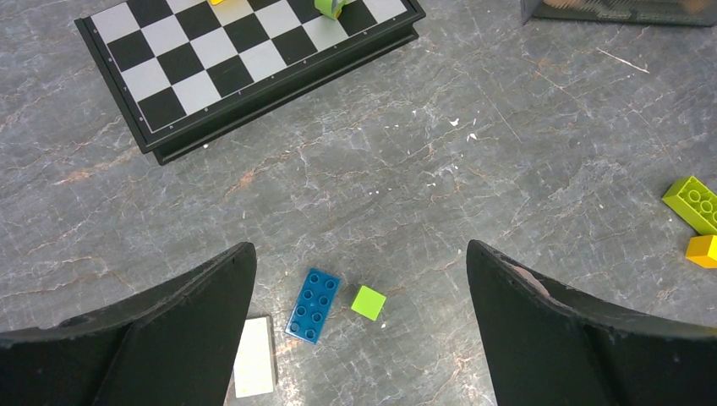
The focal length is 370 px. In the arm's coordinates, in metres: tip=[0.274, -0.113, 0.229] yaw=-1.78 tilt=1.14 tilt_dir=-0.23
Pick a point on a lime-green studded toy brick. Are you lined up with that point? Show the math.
Lime-green studded toy brick: pixel (369, 299)
Spot straight below the gripper: (348, 279)
Error right in the image ≈ 0.020 m
Error up in the image ≈ -0.020 m
Image right, in the arm's axes = (cos(yaw), sin(yaw)) = (cos(-1.78), sin(-1.78)) = (-0.208, -0.978)
Image up, in the arm's axes = (-sin(yaw), cos(yaw)) = (0.978, -0.208)
Move = error right · image right + error up · image up = 0.020 · (-0.208, -0.978) + (-0.020) · (0.978, -0.208) = (-0.024, -0.015) m
Goal = tip + move = (0.274, -0.113) + (-0.024, -0.015) = (0.250, -0.128) m
Distance to move = √((-0.024)² + (-0.015)²) = 0.028 m
Lined up (within 0.02 m)? 0.028 ≥ 0.02, so no
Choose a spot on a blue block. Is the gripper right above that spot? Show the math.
Blue block: pixel (309, 315)
Spot straight below the gripper: (348, 279)
Error right in the image ≈ -0.036 m
Error up in the image ≈ -0.034 m
Image right, in the arm's axes = (cos(yaw), sin(yaw)) = (cos(-1.78), sin(-1.78)) = (-0.208, -0.978)
Image up, in the arm's axes = (-sin(yaw), cos(yaw)) = (0.978, -0.208)
Move = error right · image right + error up · image up = -0.036 · (-0.208, -0.978) + (-0.034) · (0.978, -0.208) = (-0.026, 0.042) m
Goal = tip + move = (0.274, -0.113) + (-0.026, 0.042) = (0.248, -0.071) m
Distance to move = √((-0.026)² + 0.042²) = 0.049 m
Lined up (within 0.02 m)? 0.049 ≥ 0.02, so no
